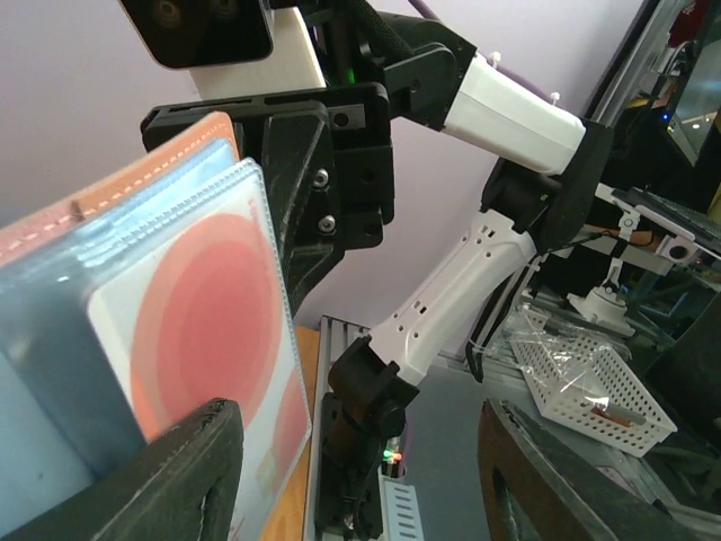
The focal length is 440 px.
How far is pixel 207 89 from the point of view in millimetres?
172

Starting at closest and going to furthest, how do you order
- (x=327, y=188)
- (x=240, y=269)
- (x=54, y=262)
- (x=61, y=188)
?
(x=54, y=262), (x=240, y=269), (x=327, y=188), (x=61, y=188)

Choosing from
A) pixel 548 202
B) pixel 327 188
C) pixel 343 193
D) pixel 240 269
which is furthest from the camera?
pixel 548 202

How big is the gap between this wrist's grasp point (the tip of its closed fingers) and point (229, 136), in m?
0.076

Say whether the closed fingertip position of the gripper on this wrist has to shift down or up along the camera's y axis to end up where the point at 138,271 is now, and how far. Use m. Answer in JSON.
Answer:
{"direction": "up", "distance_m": 0.033}

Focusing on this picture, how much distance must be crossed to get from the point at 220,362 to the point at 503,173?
407mm

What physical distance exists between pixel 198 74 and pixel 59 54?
2.032 ft

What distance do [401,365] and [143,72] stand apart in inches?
21.62

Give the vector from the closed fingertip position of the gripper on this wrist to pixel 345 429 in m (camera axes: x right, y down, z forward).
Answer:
(-0.013, 0.143, 0.384)

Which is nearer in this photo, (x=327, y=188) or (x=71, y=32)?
(x=327, y=188)

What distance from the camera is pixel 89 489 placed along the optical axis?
6.0cm

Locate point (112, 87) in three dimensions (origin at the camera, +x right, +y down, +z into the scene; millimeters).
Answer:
(-355, -261, 634)

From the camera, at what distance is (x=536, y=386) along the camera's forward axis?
776mm

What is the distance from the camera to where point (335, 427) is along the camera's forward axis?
496mm

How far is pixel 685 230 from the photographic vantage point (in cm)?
56.0

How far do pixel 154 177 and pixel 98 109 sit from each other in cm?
69.3

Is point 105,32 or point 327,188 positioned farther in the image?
point 105,32

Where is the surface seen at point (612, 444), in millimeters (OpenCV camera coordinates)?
(428, 297, 732)

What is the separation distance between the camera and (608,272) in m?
1.284

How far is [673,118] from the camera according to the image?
21.09 inches

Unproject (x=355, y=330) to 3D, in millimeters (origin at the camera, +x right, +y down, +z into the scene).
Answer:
(-3, 114, 796)

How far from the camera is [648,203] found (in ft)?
1.941

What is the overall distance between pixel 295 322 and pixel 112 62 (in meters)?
0.489

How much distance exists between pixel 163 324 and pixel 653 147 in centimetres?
70.1

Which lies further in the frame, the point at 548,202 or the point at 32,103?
the point at 32,103

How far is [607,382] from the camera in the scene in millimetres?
858

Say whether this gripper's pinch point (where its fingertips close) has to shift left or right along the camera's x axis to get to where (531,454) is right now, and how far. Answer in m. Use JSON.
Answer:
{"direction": "right", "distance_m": 0.027}
